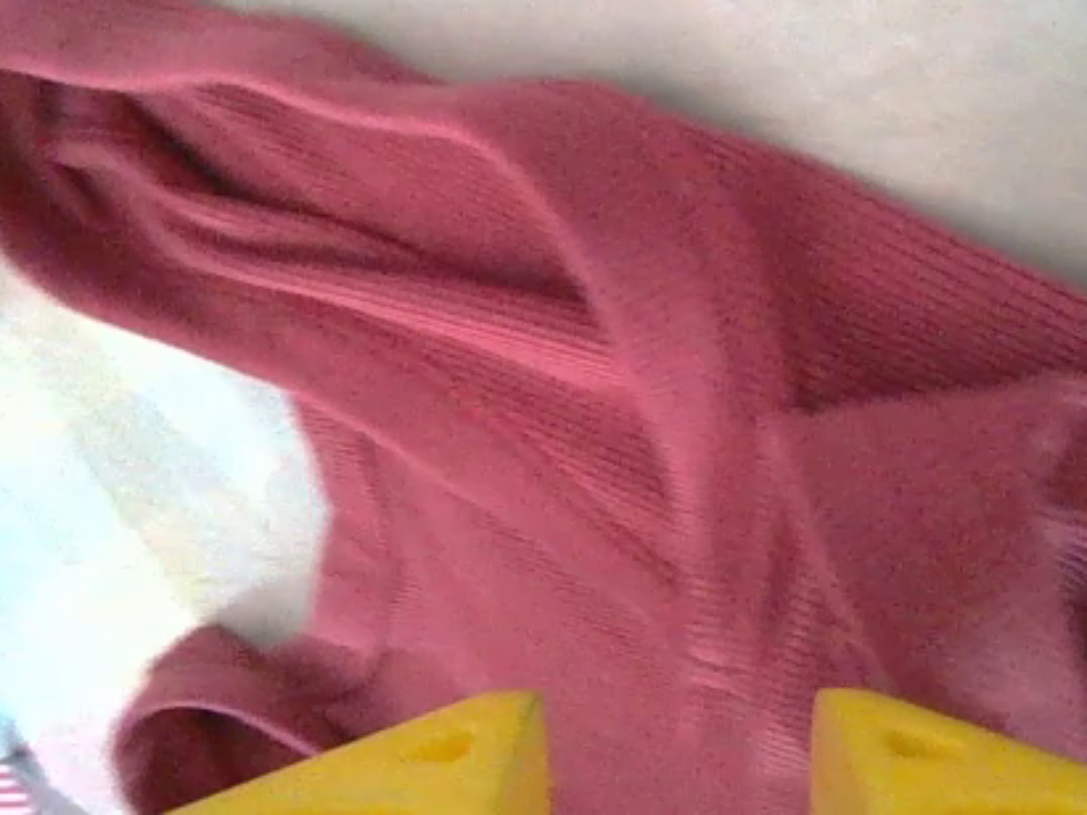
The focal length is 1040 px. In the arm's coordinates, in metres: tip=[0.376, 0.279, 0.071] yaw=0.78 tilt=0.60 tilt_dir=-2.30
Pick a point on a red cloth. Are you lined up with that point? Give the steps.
Red cloth: at (699, 440)
Going straight down, the gripper lands at: (842, 545)
Offset right in the image: about -0.022 m
Offset up in the image: about 0.005 m
Image right, in the arm's axes = (cos(yaw), sin(yaw)) = (cos(0.78), sin(0.78)) = (0.711, 0.703)
Image up, in the arm's axes = (-sin(yaw), cos(yaw)) = (-0.703, 0.711)
Move = offset right * image right + offset up * image up = -0.022 * (0.711, 0.703) + 0.005 * (-0.703, 0.711) = (-0.019, -0.012) m
Goal = tip + move = (0.376, 0.279) + (-0.019, -0.012) = (0.357, 0.267) m
Distance to move = sqrt((-0.019)^2 + (-0.012)^2) = 0.022 m
Lined up (within 0.02 m)? 0.022 >= 0.02, so no
